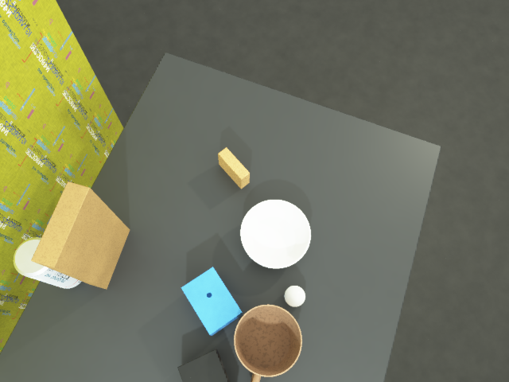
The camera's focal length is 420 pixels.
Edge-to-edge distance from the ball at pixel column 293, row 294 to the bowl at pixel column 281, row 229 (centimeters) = 3
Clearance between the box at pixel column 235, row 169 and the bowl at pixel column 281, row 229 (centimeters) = 5
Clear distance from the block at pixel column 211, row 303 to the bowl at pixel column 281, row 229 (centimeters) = 6
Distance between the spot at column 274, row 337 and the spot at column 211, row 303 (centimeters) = 12
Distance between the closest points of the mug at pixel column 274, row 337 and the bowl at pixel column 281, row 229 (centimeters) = 6
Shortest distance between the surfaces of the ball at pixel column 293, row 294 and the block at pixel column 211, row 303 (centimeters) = 7
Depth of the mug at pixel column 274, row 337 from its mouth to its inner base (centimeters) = 7
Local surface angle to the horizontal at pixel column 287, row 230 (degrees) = 0
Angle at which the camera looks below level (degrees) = 70
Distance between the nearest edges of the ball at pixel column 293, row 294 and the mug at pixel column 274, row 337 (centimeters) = 2
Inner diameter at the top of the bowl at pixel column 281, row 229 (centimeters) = 11
